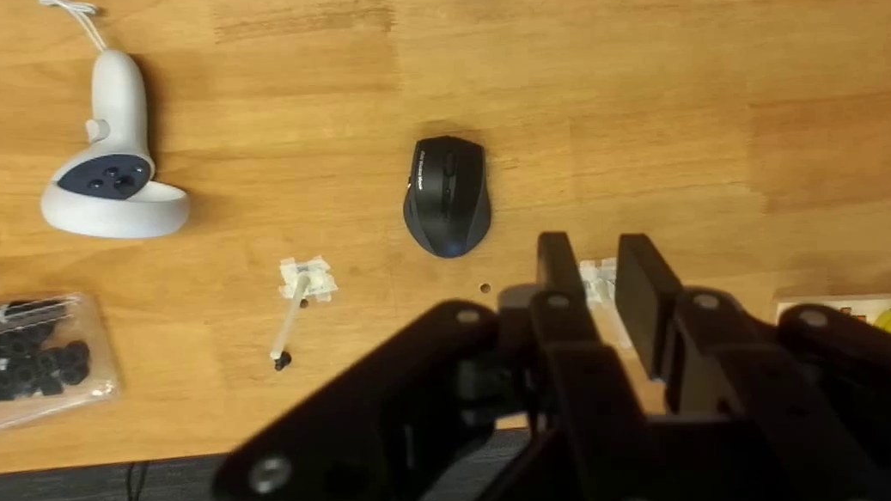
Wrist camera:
### With col = int(2 * x / width), which index would the white controller get, column 0 or column 1? Answer in JSON.
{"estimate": "column 0"}

### Suppose the picture is rotated 270 degrees clockwise. Is the white controller then in the top or bottom half? Answer in JSON.
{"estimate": "bottom"}

